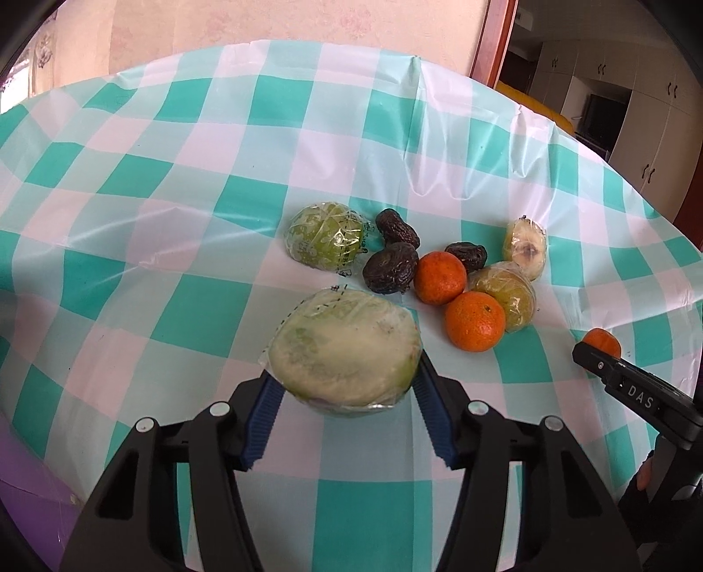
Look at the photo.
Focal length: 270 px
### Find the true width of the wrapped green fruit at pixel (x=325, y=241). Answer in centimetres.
It's about 5.9 cm across.

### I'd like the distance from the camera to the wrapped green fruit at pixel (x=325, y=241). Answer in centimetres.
It's about 18.5 cm away.

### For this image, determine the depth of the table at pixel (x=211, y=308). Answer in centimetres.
Looks like 15.8 cm.

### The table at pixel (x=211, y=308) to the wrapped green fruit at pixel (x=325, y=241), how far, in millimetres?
Somewhere around 90 mm.

